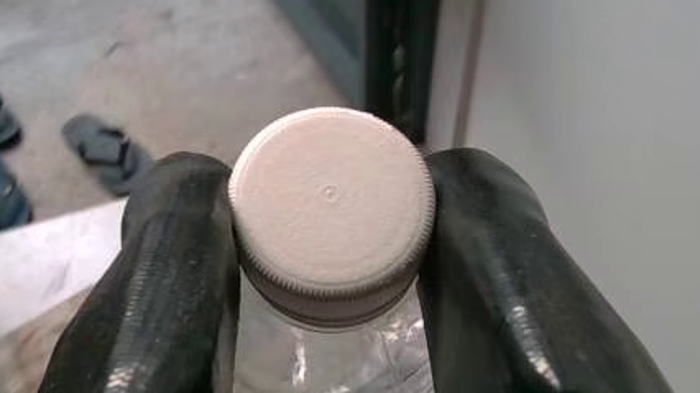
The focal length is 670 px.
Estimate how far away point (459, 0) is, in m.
0.864
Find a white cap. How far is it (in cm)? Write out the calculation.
Pixel: (331, 186)
Edge pixels: (316, 110), (355, 323)
Size in the image = sqrt((355 - 316)**2 + (323 - 110)**2) = 217 px
Real size ~ 3.0 cm
Depth = focal length * real size / size in the image = 670 * 3.0 / 217 = 9.3 cm
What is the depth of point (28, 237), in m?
1.073
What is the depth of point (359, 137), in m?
0.094
